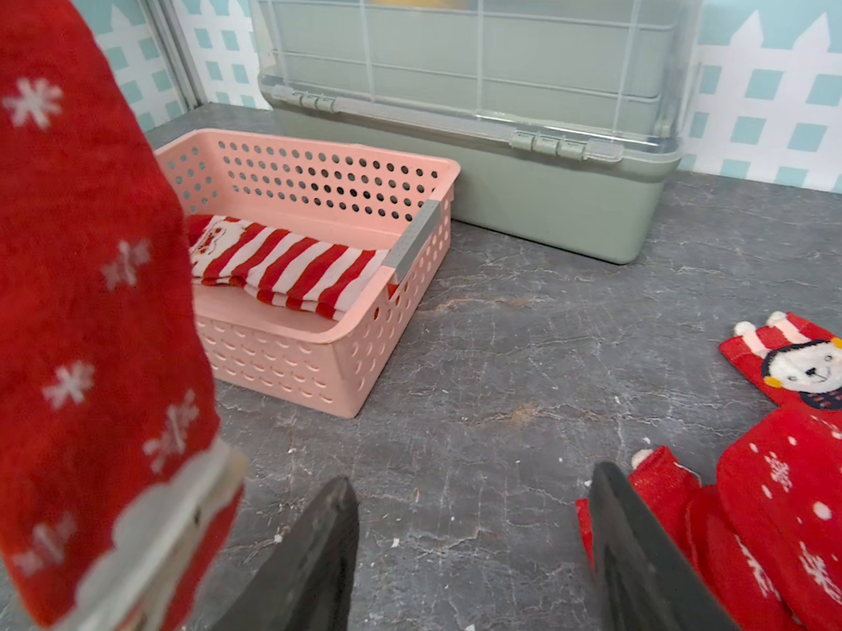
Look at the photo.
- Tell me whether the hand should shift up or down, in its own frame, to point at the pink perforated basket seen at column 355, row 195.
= down
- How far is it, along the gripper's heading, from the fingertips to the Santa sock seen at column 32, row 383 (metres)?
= 0.017
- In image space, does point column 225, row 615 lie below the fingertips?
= yes
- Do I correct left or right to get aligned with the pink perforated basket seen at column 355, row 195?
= left
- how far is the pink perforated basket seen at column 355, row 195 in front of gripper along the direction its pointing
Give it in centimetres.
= 36.8
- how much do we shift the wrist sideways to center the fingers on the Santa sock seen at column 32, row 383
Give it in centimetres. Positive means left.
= +10.3
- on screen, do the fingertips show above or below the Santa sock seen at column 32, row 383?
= below
